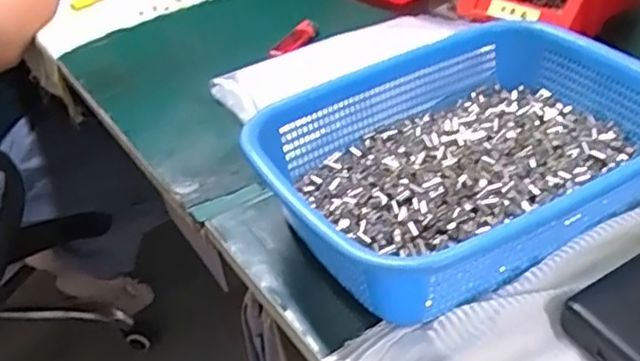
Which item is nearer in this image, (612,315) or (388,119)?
(612,315)

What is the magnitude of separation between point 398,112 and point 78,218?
70.0cm

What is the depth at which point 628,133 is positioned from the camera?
0.485 m

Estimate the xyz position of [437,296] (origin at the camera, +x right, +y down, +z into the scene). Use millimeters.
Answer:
(68, 67, 373)

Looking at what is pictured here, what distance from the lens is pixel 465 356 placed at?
368 millimetres

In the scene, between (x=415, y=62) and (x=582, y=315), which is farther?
(x=415, y=62)

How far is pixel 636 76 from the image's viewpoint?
1.558 ft

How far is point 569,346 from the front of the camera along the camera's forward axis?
14.72 inches

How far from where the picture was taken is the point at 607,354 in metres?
0.355

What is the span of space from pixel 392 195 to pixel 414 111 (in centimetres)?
11.8

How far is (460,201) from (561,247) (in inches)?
2.77

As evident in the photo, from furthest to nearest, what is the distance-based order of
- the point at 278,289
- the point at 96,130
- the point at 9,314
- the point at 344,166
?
the point at 9,314, the point at 96,130, the point at 344,166, the point at 278,289

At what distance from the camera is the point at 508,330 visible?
379 millimetres

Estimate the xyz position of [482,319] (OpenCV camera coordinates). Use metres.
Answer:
(0.097, 0.083, 0.383)

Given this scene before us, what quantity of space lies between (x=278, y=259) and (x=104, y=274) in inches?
39.27

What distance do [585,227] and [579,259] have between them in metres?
0.023

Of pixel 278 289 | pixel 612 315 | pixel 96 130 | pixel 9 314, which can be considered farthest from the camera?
pixel 9 314

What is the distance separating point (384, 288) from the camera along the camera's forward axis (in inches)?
14.31

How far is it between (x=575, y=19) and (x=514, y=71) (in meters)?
0.099

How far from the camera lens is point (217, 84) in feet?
2.071

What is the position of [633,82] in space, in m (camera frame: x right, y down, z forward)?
(0.234, -0.073, 0.479)

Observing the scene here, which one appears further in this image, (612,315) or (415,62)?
(415,62)

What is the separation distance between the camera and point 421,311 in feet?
1.243
